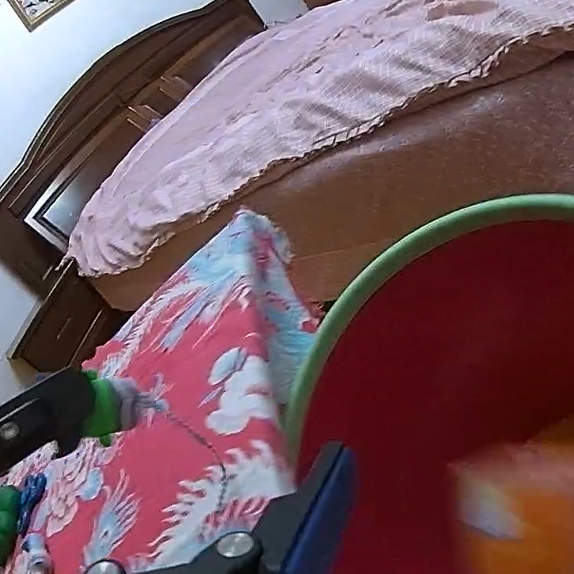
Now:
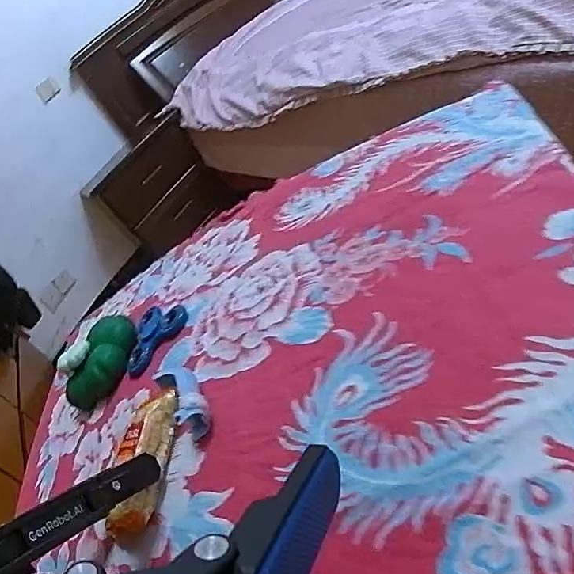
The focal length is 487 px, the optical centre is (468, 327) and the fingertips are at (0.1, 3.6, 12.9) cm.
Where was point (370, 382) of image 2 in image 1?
[113, 527]
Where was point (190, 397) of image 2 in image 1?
[35, 551]
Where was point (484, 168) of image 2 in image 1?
[196, 317]
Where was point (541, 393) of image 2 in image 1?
[179, 530]
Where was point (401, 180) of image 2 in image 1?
[153, 340]
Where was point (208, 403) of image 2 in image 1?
[49, 554]
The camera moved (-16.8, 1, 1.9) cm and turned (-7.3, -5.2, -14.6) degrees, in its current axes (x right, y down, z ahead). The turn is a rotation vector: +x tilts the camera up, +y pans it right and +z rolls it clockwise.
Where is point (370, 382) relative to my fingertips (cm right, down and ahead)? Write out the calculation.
Same point in image 1: (113, 527)
Lens distortion: too large to triangulate
Estimated depth ~ 22.9 cm
Right of the camera = (x - centre x) * depth / focal length = (370 - 468) * 22.9 / 487 = -4.6 cm
Down from the camera = (y - centre y) * depth / focal length = (382 - 327) * 22.9 / 487 = 2.6 cm
Offset = (right, down, depth) - fingertips = (-4.6, 2.6, 22.9) - (0.1, 3.6, 12.9) = (-4.7, -1.0, 10.0) cm
Between the fingers? no
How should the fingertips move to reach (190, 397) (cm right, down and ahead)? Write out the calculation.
Same point in image 1: (35, 551)
Lens distortion: too large to triangulate
Estimated depth ~ 24.9 cm
Right of the camera ~ -16.2 cm
Down from the camera ~ 4.1 cm
Offset = (right, down, depth) - fingertips = (-16.2, 4.1, 24.9) - (0.1, 3.6, 12.9) = (-16.3, 0.5, 12.0) cm
Between the fingers? no
